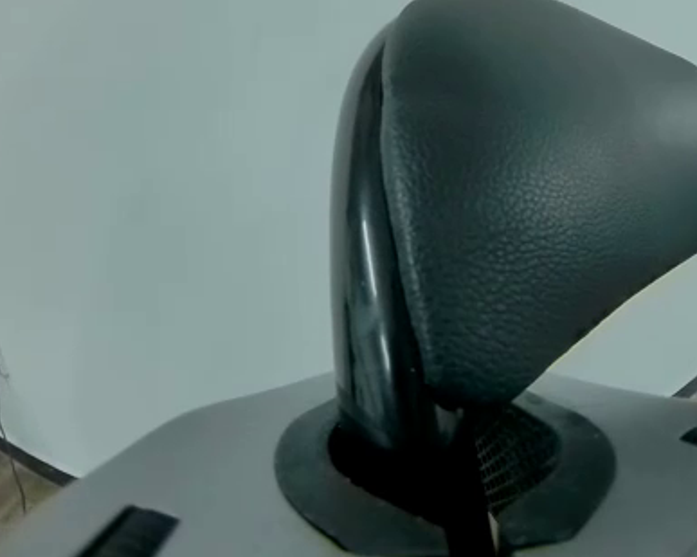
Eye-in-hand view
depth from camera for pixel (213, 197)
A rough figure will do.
344mm.
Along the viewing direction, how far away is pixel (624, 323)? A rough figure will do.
310mm.
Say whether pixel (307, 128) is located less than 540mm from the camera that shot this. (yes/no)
Yes.
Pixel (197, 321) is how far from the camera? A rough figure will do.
381mm.
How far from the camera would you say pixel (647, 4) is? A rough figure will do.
171mm.
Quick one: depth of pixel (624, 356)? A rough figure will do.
322mm.
